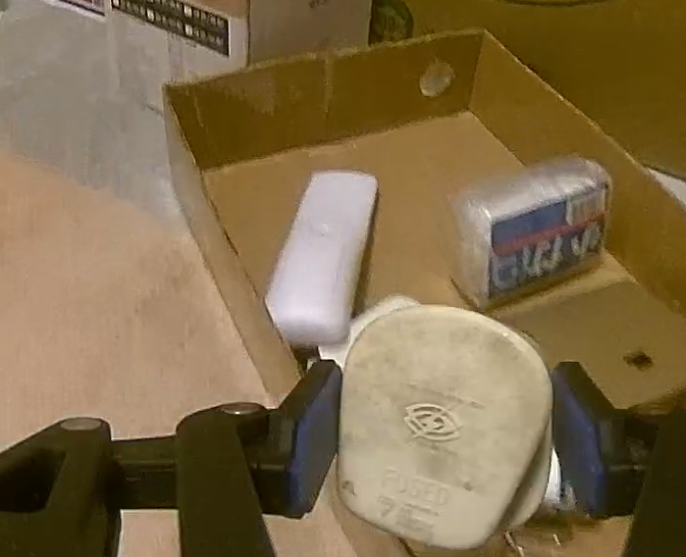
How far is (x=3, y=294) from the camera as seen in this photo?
35.1 centimetres

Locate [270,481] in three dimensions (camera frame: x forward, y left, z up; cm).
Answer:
(10.4, 1.1, -3.0)

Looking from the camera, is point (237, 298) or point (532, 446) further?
point (237, 298)

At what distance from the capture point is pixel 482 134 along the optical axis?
464 millimetres

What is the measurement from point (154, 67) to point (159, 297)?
0.551 feet

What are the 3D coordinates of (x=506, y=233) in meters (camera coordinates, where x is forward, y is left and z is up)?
(0.334, -0.076, 0.020)

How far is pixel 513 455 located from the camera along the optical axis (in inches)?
5.13

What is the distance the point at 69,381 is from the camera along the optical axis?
319mm

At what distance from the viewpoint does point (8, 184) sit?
408 millimetres

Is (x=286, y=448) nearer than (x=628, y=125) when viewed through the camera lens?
Yes

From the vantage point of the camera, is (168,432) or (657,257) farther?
(657,257)

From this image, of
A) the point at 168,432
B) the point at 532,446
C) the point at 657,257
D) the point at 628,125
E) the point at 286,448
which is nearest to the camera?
the point at 286,448

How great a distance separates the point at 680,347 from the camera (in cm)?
31.4

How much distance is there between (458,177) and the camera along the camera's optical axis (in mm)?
432

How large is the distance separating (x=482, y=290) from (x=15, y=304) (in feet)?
0.772

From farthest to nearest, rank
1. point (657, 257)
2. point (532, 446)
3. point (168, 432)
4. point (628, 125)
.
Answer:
1. point (628, 125)
2. point (657, 257)
3. point (168, 432)
4. point (532, 446)

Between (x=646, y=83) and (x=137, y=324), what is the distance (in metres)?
0.329

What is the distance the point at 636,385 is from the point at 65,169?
340 millimetres

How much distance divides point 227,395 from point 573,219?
0.187 meters

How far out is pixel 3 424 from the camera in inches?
11.83

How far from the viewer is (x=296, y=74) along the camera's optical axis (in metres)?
0.400

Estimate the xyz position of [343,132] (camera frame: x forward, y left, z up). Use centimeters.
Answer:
(44.5, 0.0, 8.9)
